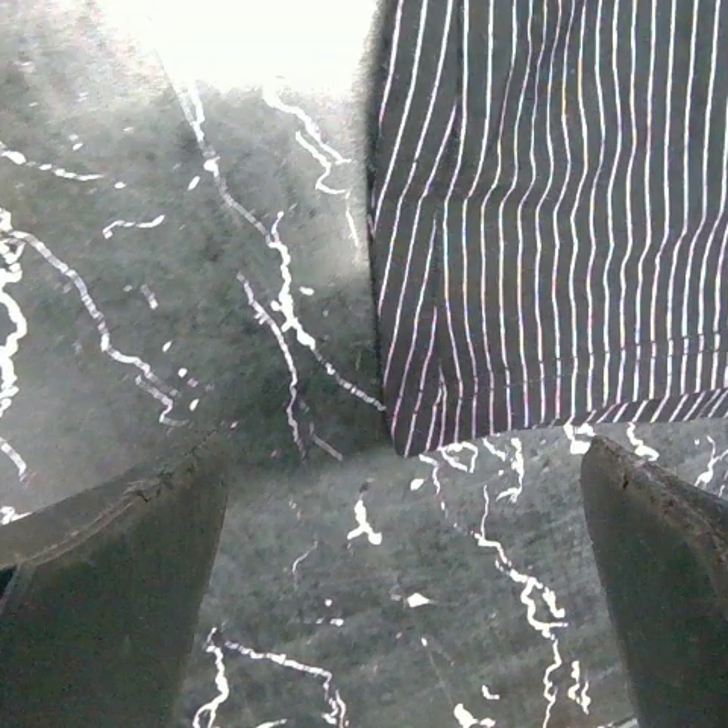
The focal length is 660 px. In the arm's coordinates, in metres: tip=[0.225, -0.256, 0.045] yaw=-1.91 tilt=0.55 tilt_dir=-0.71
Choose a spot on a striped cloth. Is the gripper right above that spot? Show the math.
Striped cloth: pixel (721, 196)
Where the gripper would land: (378, 396)
Gap right in the image ≈ 0.094 m
Gap up in the image ≈ 0.051 m
Image right, in the arm's axes = (cos(yaw), sin(yaw)) = (cos(-1.91), sin(-1.91)) = (-0.333, -0.943)
Image up, in the arm's axes = (-sin(yaw), cos(yaw)) = (0.943, -0.333)
Move = gap right · image right + gap up · image up = 0.094 · (-0.333, -0.943) + 0.051 · (0.943, -0.333) = (0.017, -0.106) m
Goal = tip + move = (0.225, -0.256) + (0.017, -0.106) = (0.242, -0.362) m
Length of the move = √(0.017² + (-0.106)²) = 0.107 m
Lined up (within 0.02 m)? 0.107 ≥ 0.02, so no
